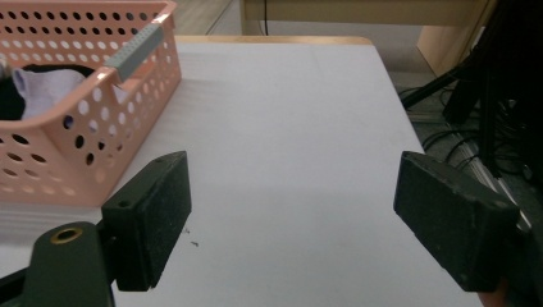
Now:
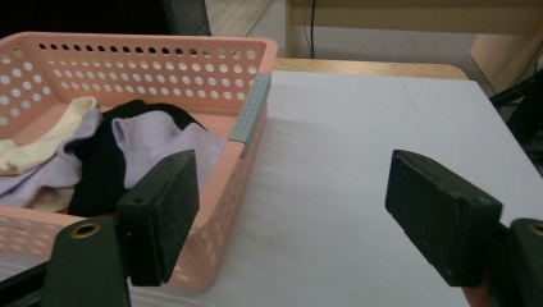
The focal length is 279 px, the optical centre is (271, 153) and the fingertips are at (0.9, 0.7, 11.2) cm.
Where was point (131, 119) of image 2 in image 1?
[36, 73]
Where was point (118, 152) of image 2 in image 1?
[19, 99]
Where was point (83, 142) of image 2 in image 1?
out of view
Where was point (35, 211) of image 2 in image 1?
out of view
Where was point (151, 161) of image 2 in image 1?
[53, 106]
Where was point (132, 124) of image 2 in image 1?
[37, 77]
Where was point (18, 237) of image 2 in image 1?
out of view
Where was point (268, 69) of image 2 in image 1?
[160, 21]
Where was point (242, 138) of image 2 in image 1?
[115, 65]
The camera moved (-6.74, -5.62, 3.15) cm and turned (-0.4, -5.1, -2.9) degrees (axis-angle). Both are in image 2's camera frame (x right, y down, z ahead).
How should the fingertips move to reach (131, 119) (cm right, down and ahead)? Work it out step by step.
In image 1: (36, 73)
Lens distortion: small
Corrected for the turn = (36, 73) rotated by (0.4, 5.1, 2.9) degrees = (79, 66)
Shift in y = 66 - 119 = -53 px
Pixels from centre = 66 - 153 = -87 px
Depth = (focal length * move down - pixels from centre * move ahead) / shift = (279 * (-5.62) - (-87) * 3.15) / (-53) = (-1567.98 - (-274.05)) / (-53) = -1293.93 / (-53) = 24.4 cm
Right of the camera = (x - centre x) * depth / focal length = (131 - 271) * 24.4 / 279 = -12.2 cm
Down from the camera = (y - centre y) * depth / focal length = (119 - 153) * 24.4 / 279 = -3.0 cm
Offset = (right, down, depth) - fingertips = (-12.2, -3.0, 24.4) - (0.9, 0.7, 11.2) = (-13.1, -3.7, 13.2) cm
Would closing now pinch that exact spot? no
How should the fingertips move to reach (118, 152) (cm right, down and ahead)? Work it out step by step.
In image 1: (19, 99)
Lens distortion: small
Corrected for the turn = (19, 99) rotated by (0.4, 5.1, 2.9) degrees = (63, 90)
Shift in y = 90 - 152 = -62 px
Pixels from centre = 90 - 153 = -63 px
Depth = (focal length * move down - pixels from centre * move ahead) / shift = (279 * (-5.62) - (-63) * 3.15) / (-62) = (-1567.98 - (-198.45)) / (-62) = -1369.53 / (-62) = 22.1 cm
Right of the camera = (x - centre x) * depth / focal length = (118 - 271) * 22.1 / 279 = -12.1 cm
Down from the camera = (y - centre y) * depth / focal length = (152 - 153) * 22.1 / 279 = -0.1 cm
Offset = (right, down, depth) - fingertips = (-12.1, -0.1, 22.1) - (0.9, 0.7, 11.2) = (-13.0, -0.8, 10.9) cm
Would closing now pinch that exact spot? no
